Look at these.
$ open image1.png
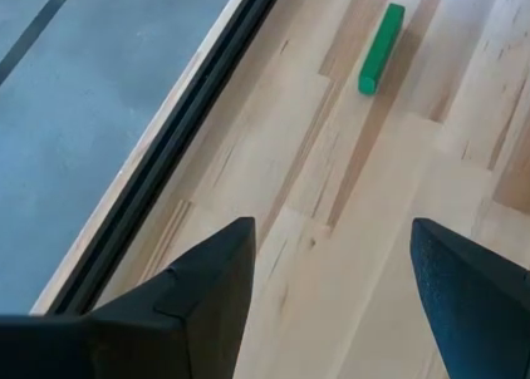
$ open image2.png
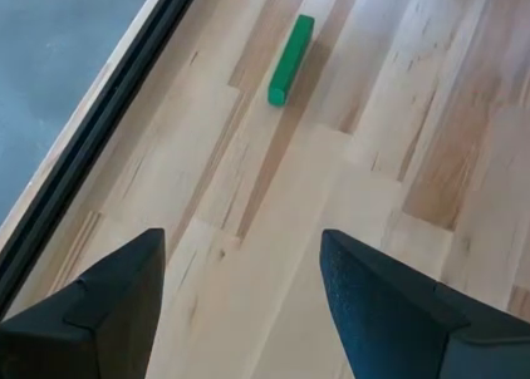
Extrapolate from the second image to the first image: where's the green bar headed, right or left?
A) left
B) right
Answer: B
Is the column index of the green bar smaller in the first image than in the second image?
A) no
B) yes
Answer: A
